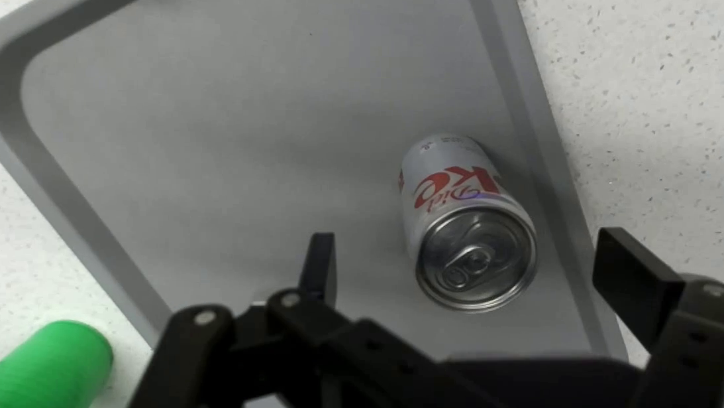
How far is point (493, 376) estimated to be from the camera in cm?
8.9

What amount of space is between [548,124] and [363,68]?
0.361 feet

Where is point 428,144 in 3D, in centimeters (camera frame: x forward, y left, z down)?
(27.3, -3.8, -3.4)

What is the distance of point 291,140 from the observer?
0.971 feet

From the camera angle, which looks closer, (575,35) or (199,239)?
(575,35)

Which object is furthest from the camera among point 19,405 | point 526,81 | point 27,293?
point 27,293

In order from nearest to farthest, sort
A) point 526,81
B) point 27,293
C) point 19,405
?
point 526,81, point 19,405, point 27,293

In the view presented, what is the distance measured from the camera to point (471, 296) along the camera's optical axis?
0.694ft

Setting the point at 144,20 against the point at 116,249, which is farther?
the point at 116,249

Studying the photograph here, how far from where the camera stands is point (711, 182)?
30.2cm

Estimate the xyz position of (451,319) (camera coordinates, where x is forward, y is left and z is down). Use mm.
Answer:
(349, -65, 83)

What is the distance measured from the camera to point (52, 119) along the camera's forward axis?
0.295m

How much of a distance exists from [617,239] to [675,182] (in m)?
0.199

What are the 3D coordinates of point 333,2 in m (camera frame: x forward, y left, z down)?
(0.262, 0.015, -0.110)

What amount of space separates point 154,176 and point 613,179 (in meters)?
0.291

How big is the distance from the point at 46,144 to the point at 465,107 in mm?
257

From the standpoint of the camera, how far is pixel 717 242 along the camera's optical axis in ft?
1.048

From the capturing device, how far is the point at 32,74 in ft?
0.933

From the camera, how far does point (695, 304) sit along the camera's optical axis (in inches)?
4.15

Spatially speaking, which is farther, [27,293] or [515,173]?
[27,293]

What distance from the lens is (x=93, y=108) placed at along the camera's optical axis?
0.957 ft

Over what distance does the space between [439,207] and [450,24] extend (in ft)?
0.390

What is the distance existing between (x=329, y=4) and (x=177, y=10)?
0.084 meters
